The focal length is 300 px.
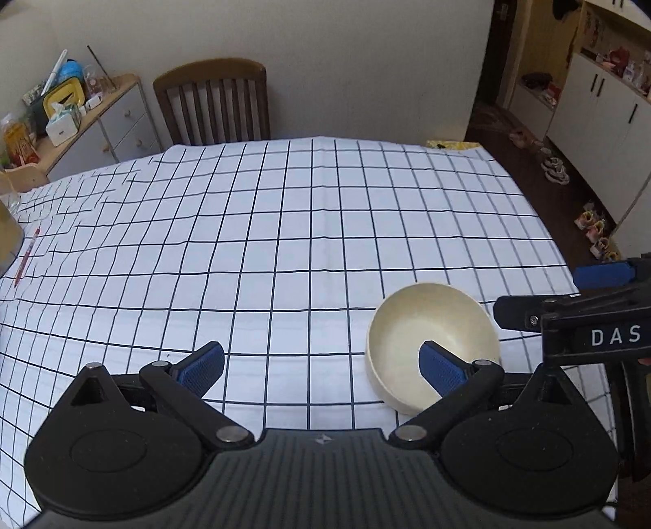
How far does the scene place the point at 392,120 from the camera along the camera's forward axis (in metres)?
1.079

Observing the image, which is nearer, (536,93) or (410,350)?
(410,350)

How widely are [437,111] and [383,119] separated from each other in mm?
229

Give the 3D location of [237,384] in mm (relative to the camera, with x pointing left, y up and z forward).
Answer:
(78, -104, 261)

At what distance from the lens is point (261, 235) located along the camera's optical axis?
0.366m

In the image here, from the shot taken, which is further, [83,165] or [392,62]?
[392,62]

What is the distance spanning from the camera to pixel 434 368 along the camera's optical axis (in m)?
0.119

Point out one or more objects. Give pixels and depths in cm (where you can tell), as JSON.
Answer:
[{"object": "cream bowl", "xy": [431, 330], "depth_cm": 27.7}, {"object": "wooden chair", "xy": [213, 104], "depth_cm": 96.4}, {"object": "red pen", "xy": [25, 259]}, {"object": "cluttered sideboard", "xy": [94, 118], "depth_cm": 64.5}]

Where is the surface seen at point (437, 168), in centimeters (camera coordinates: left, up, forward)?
(-18.7, 16.7, 44.8)

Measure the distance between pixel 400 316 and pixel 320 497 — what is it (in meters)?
0.239

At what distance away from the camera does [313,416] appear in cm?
24.4

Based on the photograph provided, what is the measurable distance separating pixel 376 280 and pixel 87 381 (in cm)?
28.9

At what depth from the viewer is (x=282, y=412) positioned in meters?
0.246

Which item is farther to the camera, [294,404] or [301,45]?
[301,45]

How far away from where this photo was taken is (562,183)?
166.3cm

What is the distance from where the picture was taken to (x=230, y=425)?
63 mm

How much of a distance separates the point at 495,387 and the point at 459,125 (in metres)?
1.306

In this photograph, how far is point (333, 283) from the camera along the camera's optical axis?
0.325 metres
